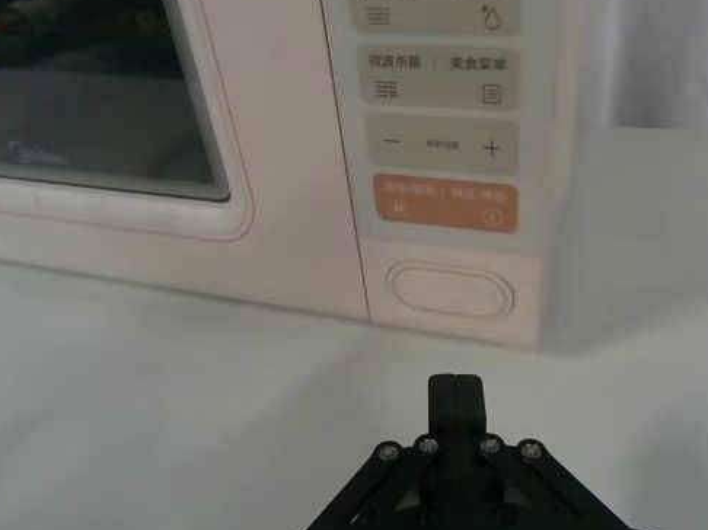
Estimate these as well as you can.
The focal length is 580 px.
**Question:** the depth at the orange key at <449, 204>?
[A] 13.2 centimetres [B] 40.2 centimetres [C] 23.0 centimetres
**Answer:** C

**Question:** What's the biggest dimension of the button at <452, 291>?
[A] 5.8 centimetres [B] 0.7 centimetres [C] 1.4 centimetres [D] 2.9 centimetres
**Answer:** A

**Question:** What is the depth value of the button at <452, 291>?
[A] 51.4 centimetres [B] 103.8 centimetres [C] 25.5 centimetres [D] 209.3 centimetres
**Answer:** C

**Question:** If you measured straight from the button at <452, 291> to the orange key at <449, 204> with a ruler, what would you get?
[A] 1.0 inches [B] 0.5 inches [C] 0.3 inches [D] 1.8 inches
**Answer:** D

